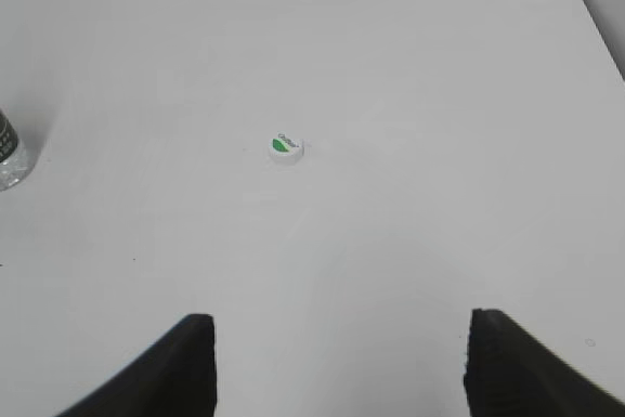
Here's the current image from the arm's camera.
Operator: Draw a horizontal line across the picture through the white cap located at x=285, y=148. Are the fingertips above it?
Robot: no
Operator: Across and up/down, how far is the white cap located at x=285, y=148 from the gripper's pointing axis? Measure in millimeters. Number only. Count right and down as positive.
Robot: [-45, 47]
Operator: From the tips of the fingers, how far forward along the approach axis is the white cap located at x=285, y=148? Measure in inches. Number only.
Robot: 14
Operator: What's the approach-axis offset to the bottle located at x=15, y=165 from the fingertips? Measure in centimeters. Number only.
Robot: 34
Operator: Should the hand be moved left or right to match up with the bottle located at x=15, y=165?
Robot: left
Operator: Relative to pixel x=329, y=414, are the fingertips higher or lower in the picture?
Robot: higher
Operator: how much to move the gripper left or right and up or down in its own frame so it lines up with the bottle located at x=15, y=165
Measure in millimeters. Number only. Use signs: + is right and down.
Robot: [-264, 53]
